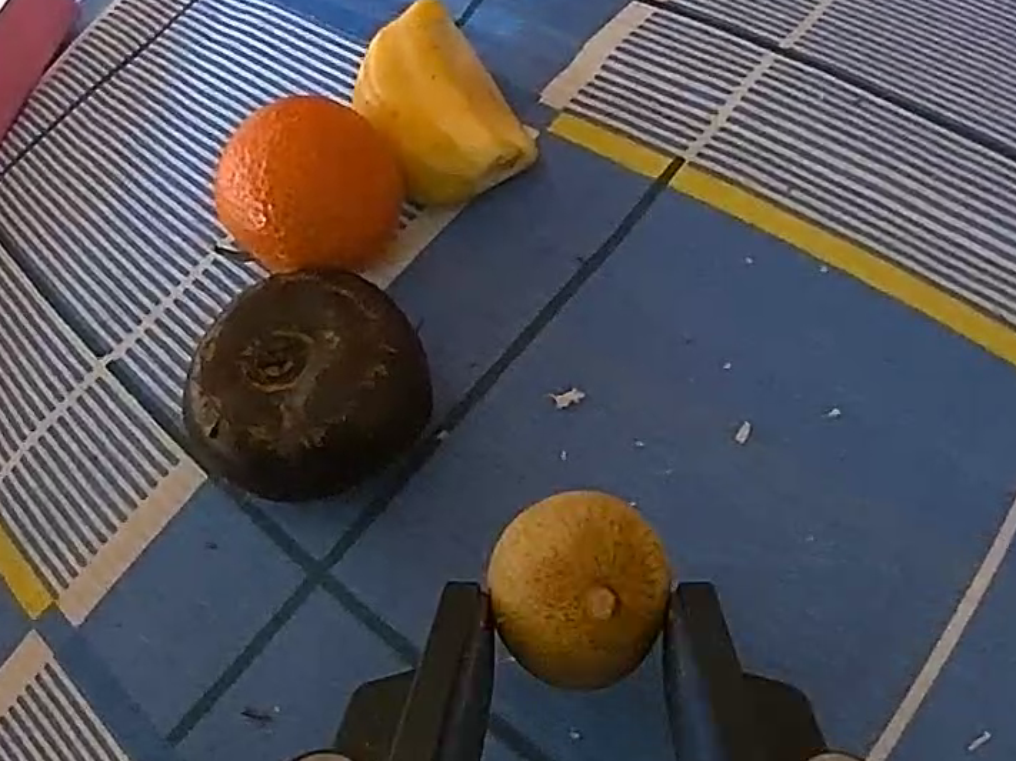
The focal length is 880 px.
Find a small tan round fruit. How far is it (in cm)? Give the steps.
Pixel: (575, 577)
Edges: (512, 521), (645, 653)
Size in pixels = sqrt((645 - 512)**2 + (653 - 521)**2) = 187 px
Actual size ~ 2.5 cm
Depth = focal length * actual size / size in pixels = 880 * 2.5 / 187 = 11.8 cm
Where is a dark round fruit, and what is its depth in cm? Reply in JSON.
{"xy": [305, 390], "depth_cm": 14.5}
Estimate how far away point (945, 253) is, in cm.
16.5
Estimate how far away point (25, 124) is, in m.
0.23
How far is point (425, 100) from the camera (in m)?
0.17
